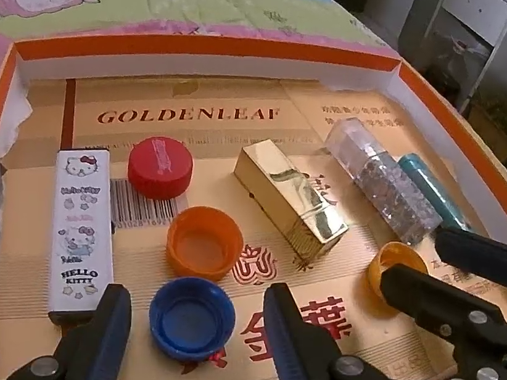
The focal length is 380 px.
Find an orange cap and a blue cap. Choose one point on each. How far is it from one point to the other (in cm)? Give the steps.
Orange cap: at (204, 243), depth ≈ 15.6 cm
Blue cap: at (191, 317), depth ≈ 13.4 cm
Offset in the image plane ≈ 2.5 cm
Depth offset = 15.6 − 13.4 = 2.2 cm
Straight-line distance = √(offset in the image plane² + depth offset²) = √(2.5² + 2.2²) = 3.3 cm
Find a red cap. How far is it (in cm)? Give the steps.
Position in the image: (159, 166)
Edges: (126, 168), (192, 168)
Size in the image = 192 − 126 = 66 px
True size ≈ 3.0 cm
Depth = focal length × true size / size in the image = 380 × 3.0 / 66 = 17.3 cm
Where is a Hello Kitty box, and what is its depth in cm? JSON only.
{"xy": [80, 228], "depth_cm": 14.3}
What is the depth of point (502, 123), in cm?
96.5
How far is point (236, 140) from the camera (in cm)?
21.1
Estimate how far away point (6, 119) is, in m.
0.184
